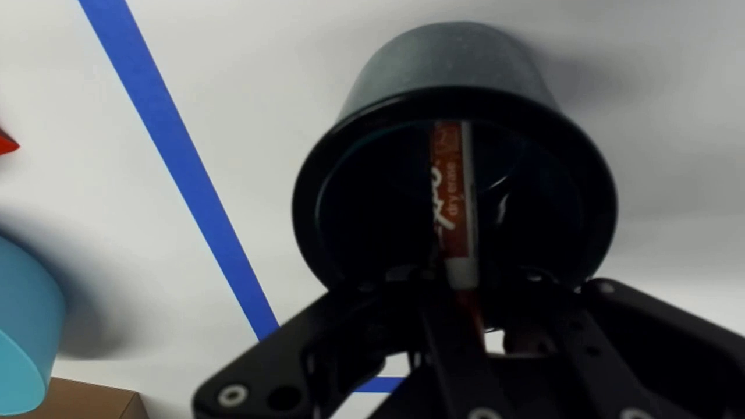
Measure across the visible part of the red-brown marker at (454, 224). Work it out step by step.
True size ≈ 1.5 cm
Endpoints: (434, 226), (476, 223)
Size in the image = √((476 − 434)² + (226 − 223)²) = 42 px
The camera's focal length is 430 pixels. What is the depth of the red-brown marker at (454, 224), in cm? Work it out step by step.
Depth = focal length × true size / size in the image = 430 × 1.5 / 42 = 15.4 cm
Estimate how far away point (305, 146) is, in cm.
23.2
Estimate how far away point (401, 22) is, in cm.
18.7
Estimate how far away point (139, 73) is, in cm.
21.7
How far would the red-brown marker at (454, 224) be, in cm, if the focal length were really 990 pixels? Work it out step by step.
Depth = focal length × true size / size in the image = 990 × 1.5 / 42 = 35.4 cm
